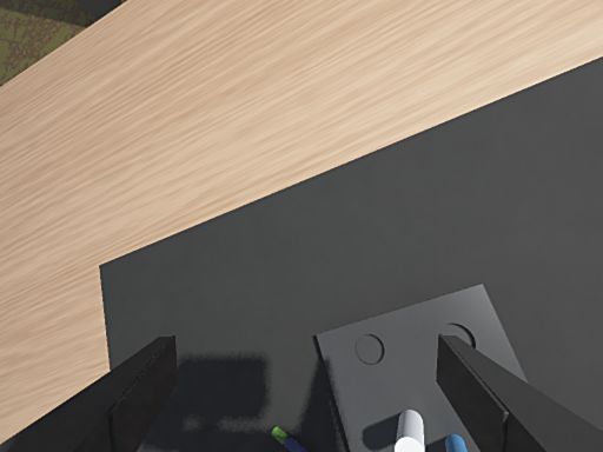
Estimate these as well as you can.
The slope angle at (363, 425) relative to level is 0°.
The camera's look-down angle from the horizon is 68°.
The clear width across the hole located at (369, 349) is 2 centimeters.
